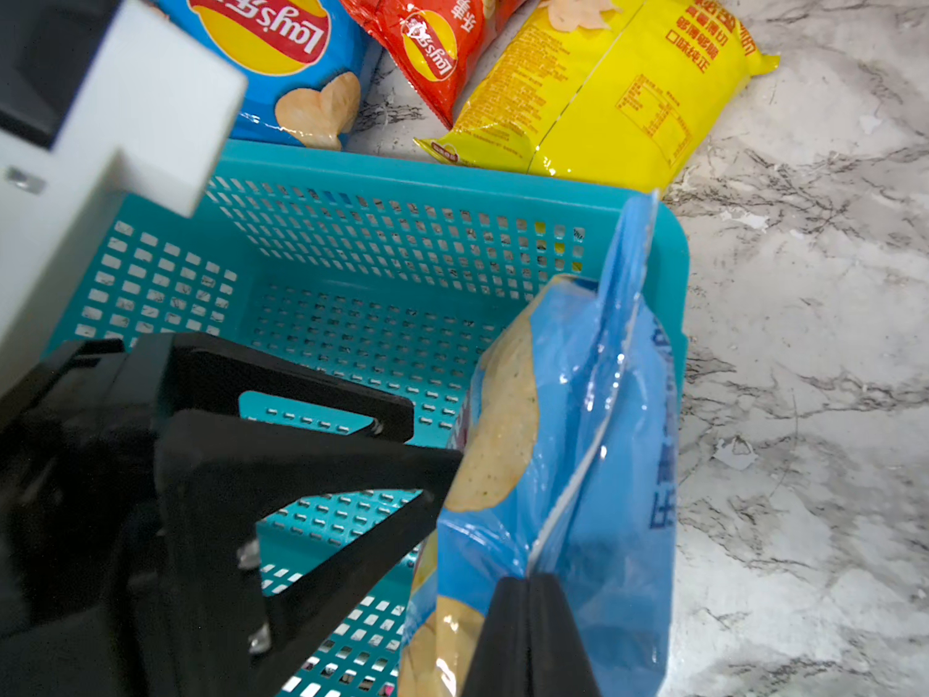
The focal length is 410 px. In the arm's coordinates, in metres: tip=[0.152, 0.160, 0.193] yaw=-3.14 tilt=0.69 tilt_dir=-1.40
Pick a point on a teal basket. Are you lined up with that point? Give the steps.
Teal basket: at (363, 265)
Going straight down, the gripper lands at: (555, 514)
Offset right in the image ≈ -0.138 m
Offset up in the image ≈ 0.161 m
Image right, in the arm's axes = (cos(yaw), sin(yaw)) = (cos(-3.14), sin(-3.14)) = (-1.000, -0.002)
Image up, in the arm's axes = (-sin(yaw), cos(yaw)) = (0.002, -1.000)
Move = offset right · image right + offset up · image up = -0.138 · (-1.000, -0.002) + 0.161 · (0.002, -1.000) = (0.138, -0.161) m
New position = tip + move = (0.152, 0.160) + (0.138, -0.161) = (0.290, -0.001) m
Length of the move = √(0.138² + (-0.161)²) = 0.212 m
Lined up (within 0.02 m)? 0.212 ≥ 0.02, so no
